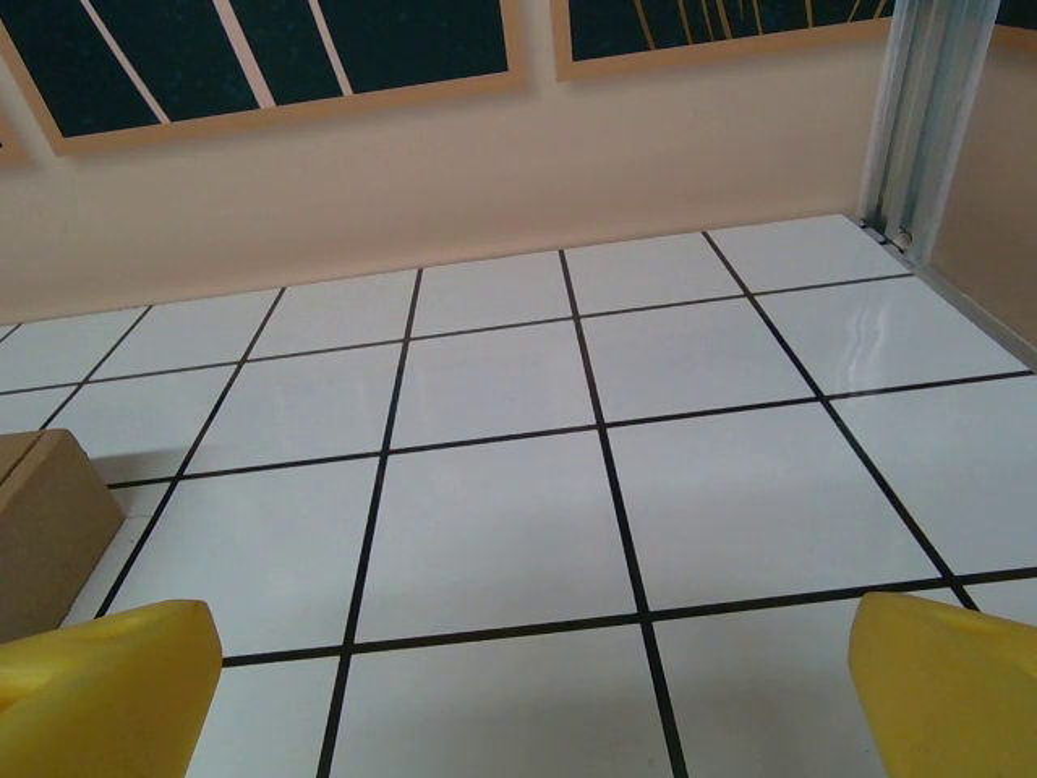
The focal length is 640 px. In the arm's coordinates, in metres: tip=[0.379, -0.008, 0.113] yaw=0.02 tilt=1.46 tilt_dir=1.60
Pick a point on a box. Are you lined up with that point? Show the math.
Box: at (59, 511)
Where the gripper would land, going straight down: below the picture
Offset right in the picture ~ -0.189 m
Offset up in the picture ~ 0.121 m
Picture right, in the arm's axes = (cos(yaw), sin(yaw)) = (cos(0.02), sin(0.02)) = (1.000, 0.020)
Picture up, in the arm's axes = (-sin(yaw), cos(yaw)) = (-0.020, 1.000)
Move = offset right * picture right + offset up * picture up = -0.189 * (1.000, 0.020) + 0.121 * (-0.020, 1.000) = (-0.191, 0.117) m
Goal = tip + move = (0.379, -0.008) + (-0.191, 0.117) = (0.188, 0.109) m
Length of the move = sqrt((-0.191)**2 + 0.117**2) = 0.224 m
Lined up (within 0.02 m)? 0.224 >= 0.02, so no
